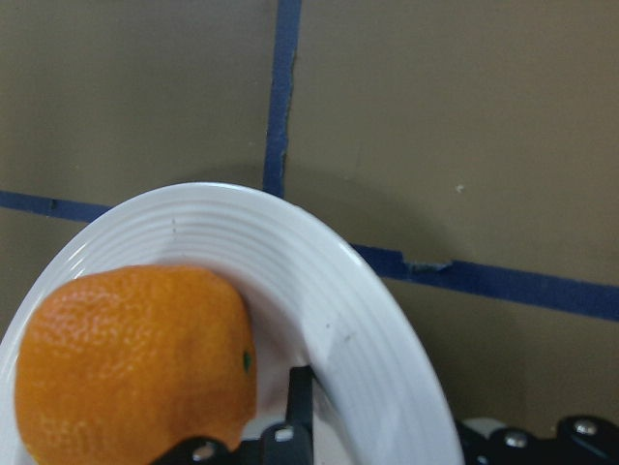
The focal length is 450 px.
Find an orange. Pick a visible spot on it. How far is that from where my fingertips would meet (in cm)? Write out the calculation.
Where the fingertips would meet: pixel (345, 397), depth ≈ 16.0 cm
Orange: pixel (131, 363), depth ≈ 13.8 cm
Forward = object depth - fingertip depth = 13.8 - 16.0 = -2.2 cm
Right of the fingertips ≈ -6.8 cm
Down from the fingertips ≈ -1.9 cm
Total distance = √(forward² + right² + down²) = √((-2.2)² + (-6.8)² + (-1.9)²) = 7.4 cm
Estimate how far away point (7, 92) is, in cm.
25.3
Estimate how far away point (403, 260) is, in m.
0.150
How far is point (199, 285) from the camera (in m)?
0.160
